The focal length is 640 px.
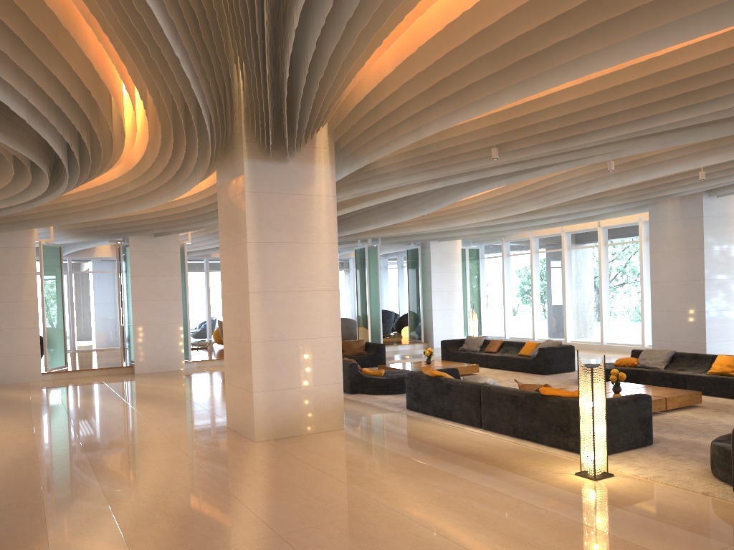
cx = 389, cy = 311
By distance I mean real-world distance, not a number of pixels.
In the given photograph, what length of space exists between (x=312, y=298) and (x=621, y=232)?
11871mm

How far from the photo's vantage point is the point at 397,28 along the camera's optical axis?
5.50 meters

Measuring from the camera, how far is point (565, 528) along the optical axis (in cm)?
472

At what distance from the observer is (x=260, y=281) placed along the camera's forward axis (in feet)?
26.2

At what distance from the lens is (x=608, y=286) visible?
17.9 meters

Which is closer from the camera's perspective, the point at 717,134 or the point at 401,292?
the point at 717,134

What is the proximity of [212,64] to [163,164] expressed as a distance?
3906 millimetres

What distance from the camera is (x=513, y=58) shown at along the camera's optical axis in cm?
527

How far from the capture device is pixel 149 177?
10.2 metres

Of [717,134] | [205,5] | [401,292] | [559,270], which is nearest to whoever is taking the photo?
[205,5]

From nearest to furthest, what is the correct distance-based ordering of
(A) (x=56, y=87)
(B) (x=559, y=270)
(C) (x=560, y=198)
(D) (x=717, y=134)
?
(A) (x=56, y=87)
(D) (x=717, y=134)
(C) (x=560, y=198)
(B) (x=559, y=270)

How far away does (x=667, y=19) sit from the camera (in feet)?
14.3

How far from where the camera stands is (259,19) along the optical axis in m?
5.10

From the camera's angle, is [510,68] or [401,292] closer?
[510,68]

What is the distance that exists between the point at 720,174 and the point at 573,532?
8.36m

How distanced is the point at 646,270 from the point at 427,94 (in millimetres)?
12165

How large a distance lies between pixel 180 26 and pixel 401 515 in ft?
13.0

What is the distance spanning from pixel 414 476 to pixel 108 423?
559 centimetres

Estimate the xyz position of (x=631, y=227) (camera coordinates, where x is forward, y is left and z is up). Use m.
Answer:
(17.14, -6.53, 2.28)

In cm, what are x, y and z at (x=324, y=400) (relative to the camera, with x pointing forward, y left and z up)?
(841, 86, -118)

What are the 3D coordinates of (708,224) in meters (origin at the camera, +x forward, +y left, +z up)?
(12.57, -6.32, 1.72)

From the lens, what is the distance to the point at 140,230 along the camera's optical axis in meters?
15.7

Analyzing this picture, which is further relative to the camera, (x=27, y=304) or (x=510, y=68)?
(x=27, y=304)
